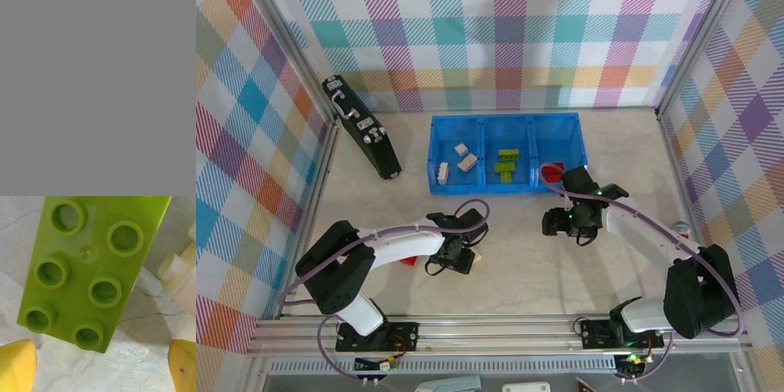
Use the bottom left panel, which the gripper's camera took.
To point the jaws dead-on at the green brick at 99,241, how much should they move horizontally and vertically in the tool frame, in inches? Round it.
left: 0, up: 2
